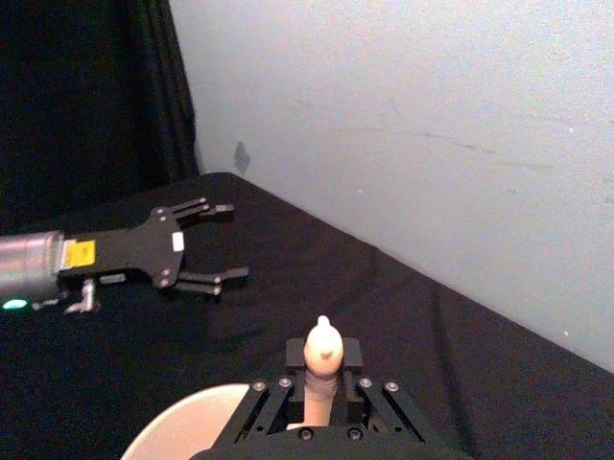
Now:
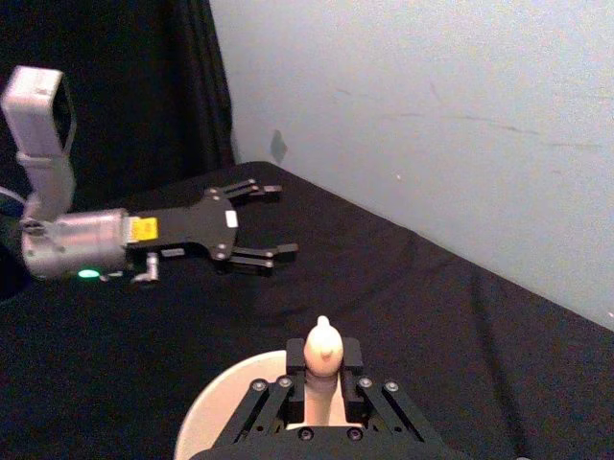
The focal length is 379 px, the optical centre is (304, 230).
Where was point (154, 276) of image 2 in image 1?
[90, 306]
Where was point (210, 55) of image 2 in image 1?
[170, 61]
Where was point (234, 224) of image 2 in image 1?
[180, 248]
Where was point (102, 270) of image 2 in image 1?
[32, 299]
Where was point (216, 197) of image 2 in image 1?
[163, 218]
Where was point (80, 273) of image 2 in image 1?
[5, 304]
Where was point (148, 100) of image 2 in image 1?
[104, 107]
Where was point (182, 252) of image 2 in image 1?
[123, 279]
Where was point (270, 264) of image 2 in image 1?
[217, 290]
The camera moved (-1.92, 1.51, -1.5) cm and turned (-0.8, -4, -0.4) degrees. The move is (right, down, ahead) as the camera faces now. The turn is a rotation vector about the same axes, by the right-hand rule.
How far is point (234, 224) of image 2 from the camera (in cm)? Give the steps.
Match in image 1: (180, 248)
Lens distortion: small
With the camera's turn undone = (180, 248) rotated by (0.8, 4, 0.4) degrees = (209, 242)
Shift in x = 209 − 234 = -25 px
Pixels from centre = 209 − 304 = -95 px
Depth = (focal length × move right − pixels from centre × move ahead) ÷ shift = (379 × (-1.92) − (-95) × (-1.5)) ÷ (-25) = (-727.68 − 142.5) ÷ (-25) = -870.18 ÷ (-25) = 34.8 cm
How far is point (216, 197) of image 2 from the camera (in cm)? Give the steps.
Match in image 1: (163, 218)
Lens distortion: small
With the camera's turn undone = (163, 218) rotated by (0.8, 4, 0.4) degrees = (192, 212)
Shift in x = 192 − 216 = -24 px
Pixels from centre = 192 − 304 = -112 px
Depth = (focal length × move right − pixels from centre × move ahead) ÷ shift = (379 × (-1.92) − (-112) × (-1.5)) ÷ (-24) = (-727.68 − 168) ÷ (-24) = -895.68 ÷ (-24) = 37.3 cm
